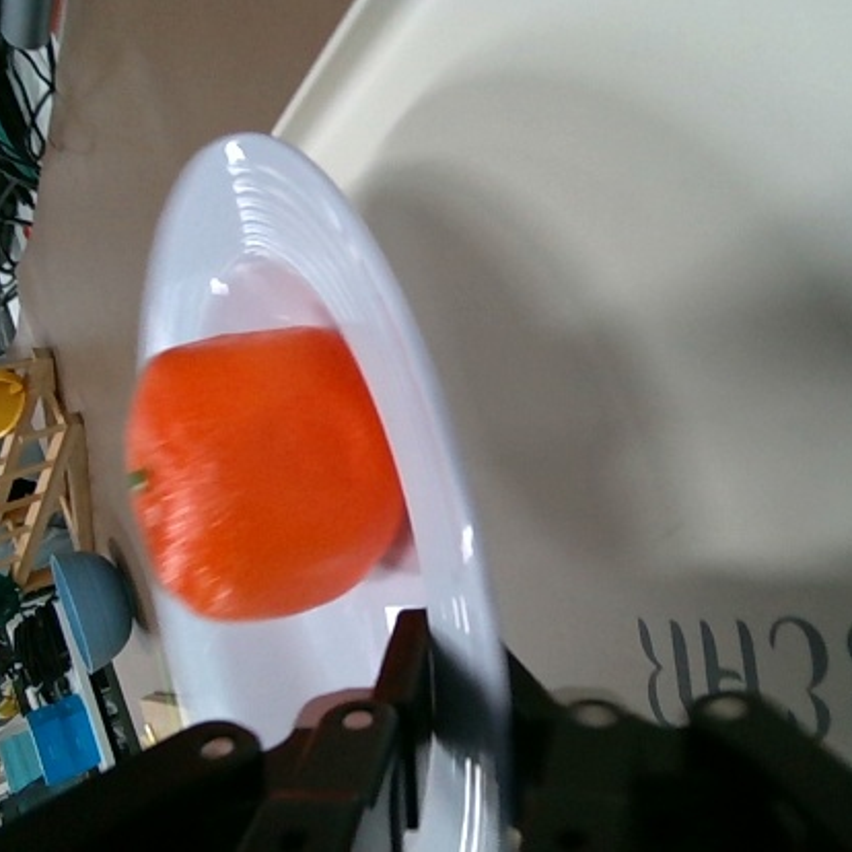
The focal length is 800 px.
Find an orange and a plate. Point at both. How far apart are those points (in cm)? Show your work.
Orange: at (268, 503), depth ≈ 16.6 cm
Plate: at (260, 245), depth ≈ 17.9 cm
Offset in the image plane ≈ 5.6 cm
Depth offset = 17.9 − 16.6 = 1.3 cm
Total distance = √(offset in the image plane² + depth offset²) = √(5.6² + 1.3²) = 5.7 cm
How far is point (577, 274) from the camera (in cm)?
19.2
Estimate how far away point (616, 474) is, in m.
0.199
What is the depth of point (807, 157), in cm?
13.9
